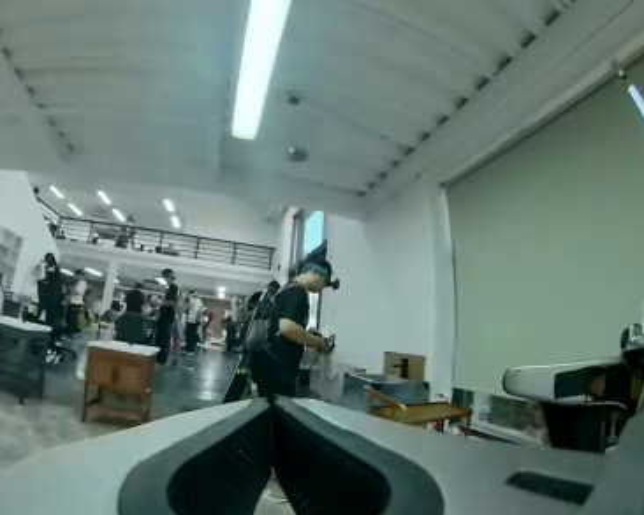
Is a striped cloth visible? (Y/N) N
What's the distance to point (229, 181) from the camera position? Round it. Answer in a sentence. The camera sees point (229, 181) at a depth of 2.8 meters.
Say how far point (222, 257) is from point (507, 220). Round it. Answer in a sentence. From point (222, 257) to point (507, 220) it is 4.3 meters.
At which pixel can you see the hall, and how far away, in metres? (300, 326), 1.6 meters
